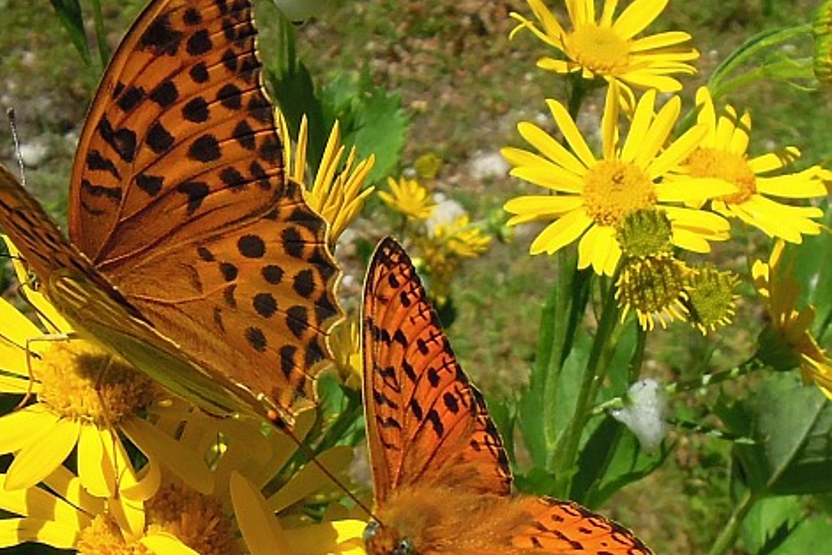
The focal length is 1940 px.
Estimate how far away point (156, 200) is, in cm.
20.6
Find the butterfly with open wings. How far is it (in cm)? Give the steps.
Pixel: (184, 214)
Edges: (145, 9), (226, 412)
Apparent size = √((226 − 145)² + (412 − 9)²) = 411 px
Real size ≈ 4.2 cm
Depth = focal length × real size ÷ apparent size = 1940 × 4.2 ÷ 411 = 19.8 cm
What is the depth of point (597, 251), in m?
0.218
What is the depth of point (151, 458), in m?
0.191
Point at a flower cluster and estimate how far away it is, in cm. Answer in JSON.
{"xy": [179, 522], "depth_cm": 19.1}
